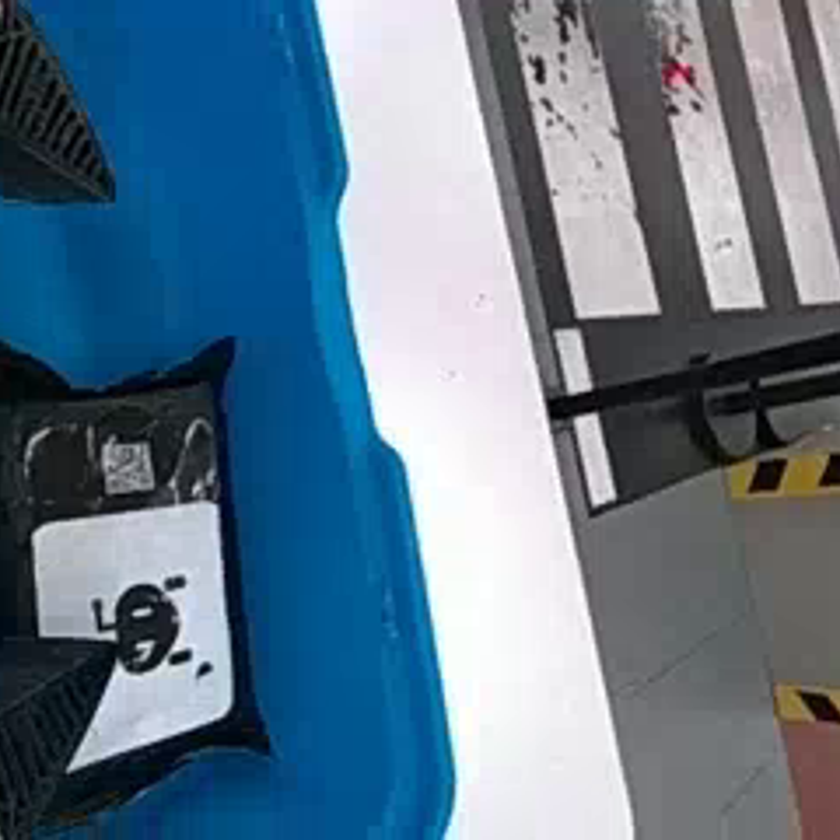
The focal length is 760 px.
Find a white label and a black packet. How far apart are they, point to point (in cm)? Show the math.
White label: at (131, 586), depth ≈ 20.8 cm
Black packet: at (89, 467), depth ≈ 20.0 cm
Gap in the image plane ≈ 3.4 cm
Depth gap = 20.8 − 20.0 = 0.8 cm
Distance = √(gap in the image plane² + depth gap²) = √(3.4² + 0.8²) = 3.5 cm
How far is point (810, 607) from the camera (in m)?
2.033
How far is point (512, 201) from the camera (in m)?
1.722
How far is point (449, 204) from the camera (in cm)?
38.6
